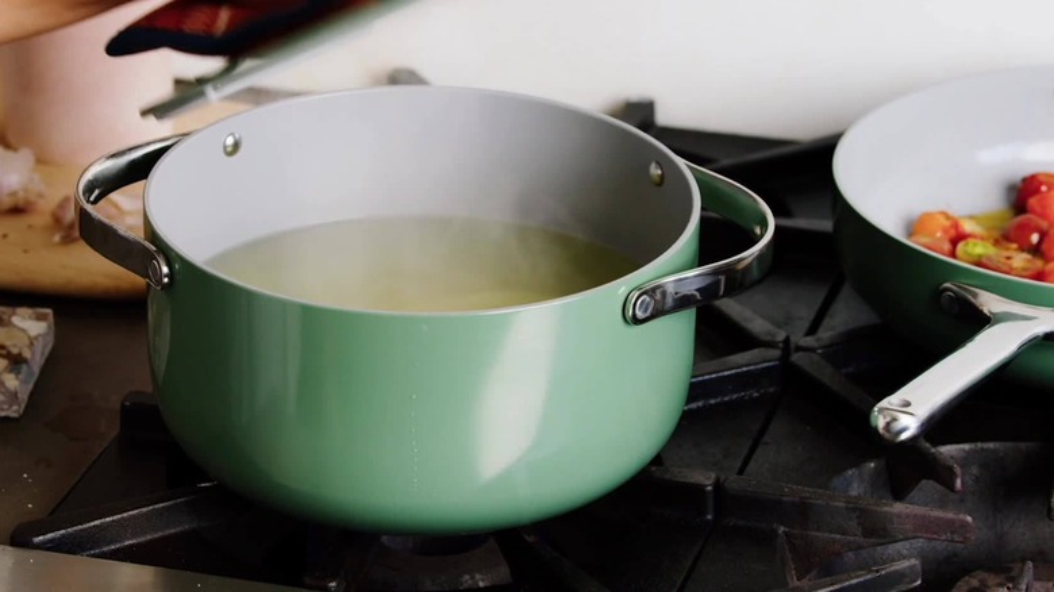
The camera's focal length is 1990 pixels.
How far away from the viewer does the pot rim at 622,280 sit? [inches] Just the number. 37.9
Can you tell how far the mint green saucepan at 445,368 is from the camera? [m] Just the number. 0.937
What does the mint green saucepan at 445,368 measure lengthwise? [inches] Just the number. 13.0
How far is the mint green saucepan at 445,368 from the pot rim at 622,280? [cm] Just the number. 9.7
